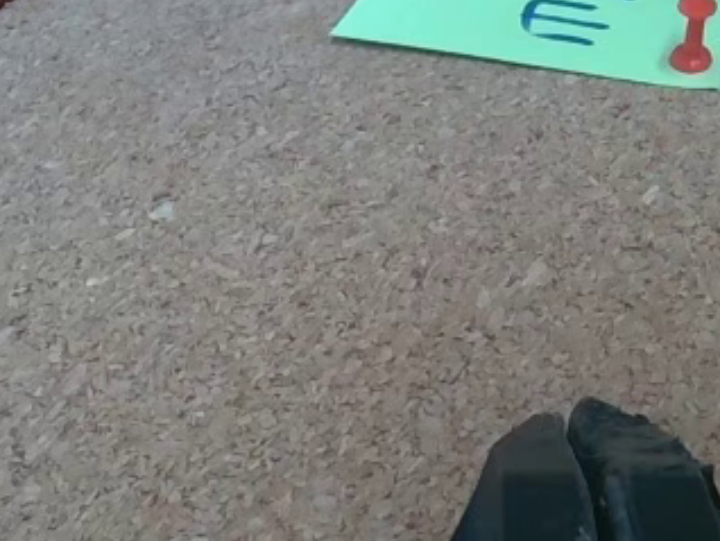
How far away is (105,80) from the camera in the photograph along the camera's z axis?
18.1 cm

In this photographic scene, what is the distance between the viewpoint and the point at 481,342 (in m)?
0.12

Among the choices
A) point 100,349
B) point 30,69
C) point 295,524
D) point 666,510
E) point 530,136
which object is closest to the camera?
point 666,510

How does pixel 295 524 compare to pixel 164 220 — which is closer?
pixel 295 524

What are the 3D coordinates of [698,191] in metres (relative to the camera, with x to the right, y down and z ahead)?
(0.052, -0.013, 0.134)

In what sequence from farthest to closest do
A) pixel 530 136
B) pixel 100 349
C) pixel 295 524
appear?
pixel 530 136, pixel 100 349, pixel 295 524

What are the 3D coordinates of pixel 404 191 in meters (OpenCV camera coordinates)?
(0.007, -0.012, 0.144)

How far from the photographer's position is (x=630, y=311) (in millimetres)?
118

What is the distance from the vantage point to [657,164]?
0.461 ft

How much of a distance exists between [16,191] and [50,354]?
0.135 feet

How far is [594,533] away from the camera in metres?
0.07

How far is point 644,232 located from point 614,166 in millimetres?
17

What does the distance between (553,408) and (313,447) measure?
0.098 feet

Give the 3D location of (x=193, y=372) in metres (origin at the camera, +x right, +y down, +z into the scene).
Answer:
(-0.022, 0.014, 0.122)

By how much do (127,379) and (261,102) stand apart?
6.5 centimetres

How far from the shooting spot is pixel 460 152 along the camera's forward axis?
150 millimetres

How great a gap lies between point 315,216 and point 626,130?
54 mm

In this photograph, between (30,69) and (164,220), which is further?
(30,69)

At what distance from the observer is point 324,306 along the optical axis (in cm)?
12.7

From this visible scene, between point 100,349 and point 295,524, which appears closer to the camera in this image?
point 295,524

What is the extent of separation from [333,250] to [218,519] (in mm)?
46

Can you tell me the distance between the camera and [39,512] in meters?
0.11

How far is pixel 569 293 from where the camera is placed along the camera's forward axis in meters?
0.12
